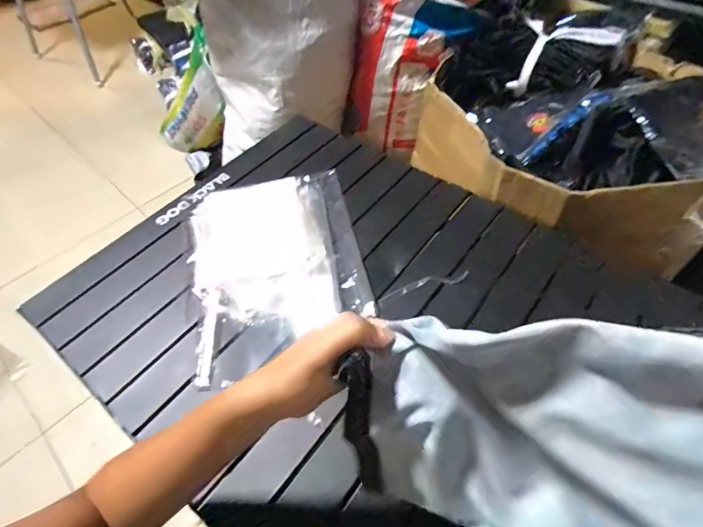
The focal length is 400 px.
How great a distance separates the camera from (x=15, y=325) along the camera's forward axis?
1193mm

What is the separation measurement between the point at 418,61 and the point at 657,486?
2.819 ft

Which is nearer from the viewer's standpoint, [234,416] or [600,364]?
[600,364]

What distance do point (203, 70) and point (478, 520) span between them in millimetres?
1208

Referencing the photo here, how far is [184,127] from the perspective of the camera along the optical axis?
1346mm

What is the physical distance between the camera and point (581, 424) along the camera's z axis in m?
0.221

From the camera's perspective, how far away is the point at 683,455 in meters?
0.199

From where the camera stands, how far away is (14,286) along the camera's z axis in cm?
123.6

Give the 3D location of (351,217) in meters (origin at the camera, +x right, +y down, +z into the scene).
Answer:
(0.000, -0.075, 0.656)

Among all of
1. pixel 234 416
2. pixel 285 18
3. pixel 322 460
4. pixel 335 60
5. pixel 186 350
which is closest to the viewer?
pixel 234 416

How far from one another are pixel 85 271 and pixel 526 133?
0.807m

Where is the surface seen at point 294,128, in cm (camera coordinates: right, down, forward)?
(-11.8, -28.0, 82.9)

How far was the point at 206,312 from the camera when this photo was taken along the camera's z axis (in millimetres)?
550

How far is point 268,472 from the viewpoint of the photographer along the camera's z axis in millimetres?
428

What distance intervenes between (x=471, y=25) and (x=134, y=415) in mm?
927

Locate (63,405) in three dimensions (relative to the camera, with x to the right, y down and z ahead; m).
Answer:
(-0.675, 0.333, 0.935)

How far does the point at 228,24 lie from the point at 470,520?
0.946m

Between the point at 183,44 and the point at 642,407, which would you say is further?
the point at 183,44

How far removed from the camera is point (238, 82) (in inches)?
35.28

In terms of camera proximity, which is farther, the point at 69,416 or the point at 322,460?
the point at 69,416

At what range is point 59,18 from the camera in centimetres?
182.7

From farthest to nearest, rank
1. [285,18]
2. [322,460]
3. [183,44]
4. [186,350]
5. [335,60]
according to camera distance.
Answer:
[183,44]
[335,60]
[285,18]
[186,350]
[322,460]

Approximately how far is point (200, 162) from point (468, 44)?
3.516 ft
